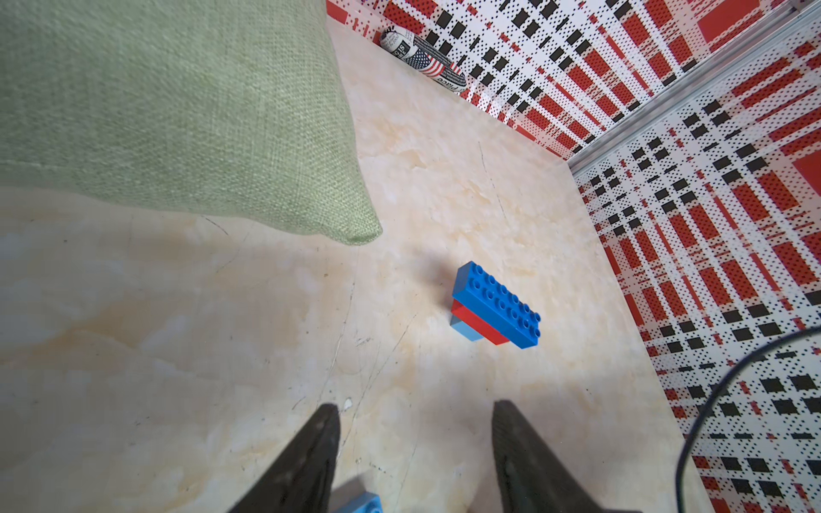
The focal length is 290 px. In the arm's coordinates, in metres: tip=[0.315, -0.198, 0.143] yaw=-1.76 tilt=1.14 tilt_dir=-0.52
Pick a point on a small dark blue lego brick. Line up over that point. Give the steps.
Small dark blue lego brick: pixel (480, 293)
Spot straight below the gripper: (298, 433)
Offset right in the picture ≈ 0.121 m
Offset up in the picture ≈ 0.103 m
Picture right, in the arm's axes = (cos(yaw), sin(yaw)) = (cos(-1.76), sin(-1.76)) = (-0.188, -0.982)
Picture up, in the arm's axes = (-sin(yaw), cos(yaw)) = (0.982, -0.188)
Move = offset right · picture right + offset up · picture up = 0.121 · (-0.188, -0.982) + 0.103 · (0.982, -0.188) = (0.078, -0.138) m
Goal = tip + move = (0.315, -0.198) + (0.078, -0.138) = (0.393, -0.336) m
Distance to move = √(0.078² + (-0.138)²) = 0.159 m
Lined up already (within 0.02 m)? 0.159 ≥ 0.02, so no
